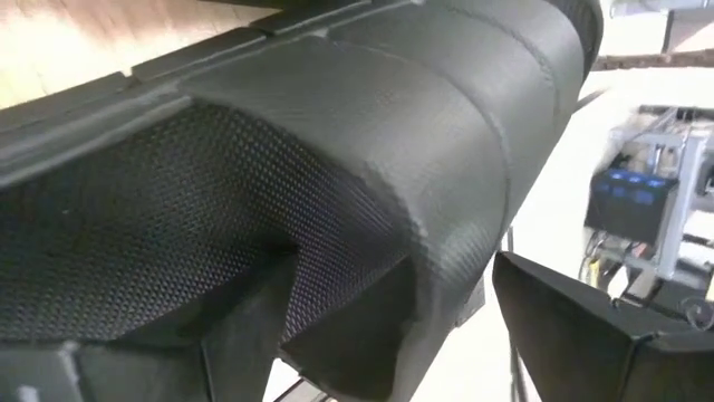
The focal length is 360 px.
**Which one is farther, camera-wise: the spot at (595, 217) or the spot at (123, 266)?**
the spot at (595, 217)

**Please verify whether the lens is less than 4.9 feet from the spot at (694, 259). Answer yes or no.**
no

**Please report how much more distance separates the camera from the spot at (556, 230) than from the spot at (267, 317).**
8.1 feet

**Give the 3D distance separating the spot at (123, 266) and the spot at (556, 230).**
9.4 feet

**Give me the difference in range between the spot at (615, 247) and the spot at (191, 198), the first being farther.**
10.4 feet

